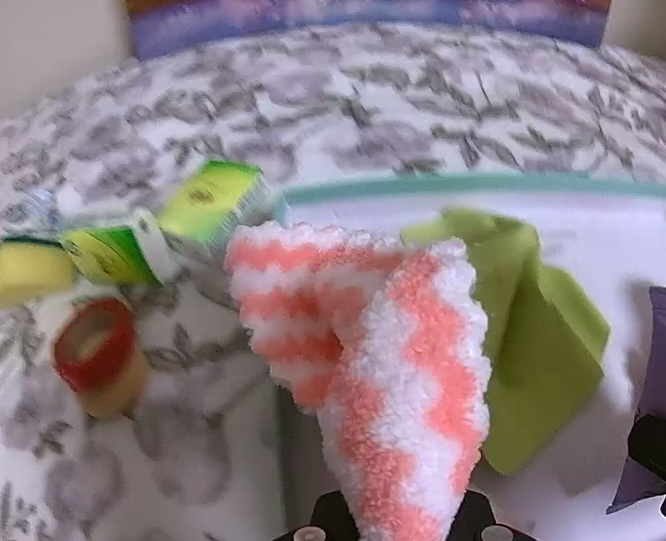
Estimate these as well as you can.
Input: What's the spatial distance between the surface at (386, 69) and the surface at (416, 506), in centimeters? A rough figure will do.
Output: 37 centimetres
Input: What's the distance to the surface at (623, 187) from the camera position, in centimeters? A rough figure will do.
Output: 22 centimetres
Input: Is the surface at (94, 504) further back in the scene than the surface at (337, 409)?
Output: Yes
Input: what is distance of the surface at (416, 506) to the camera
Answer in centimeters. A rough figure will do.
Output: 7 centimetres
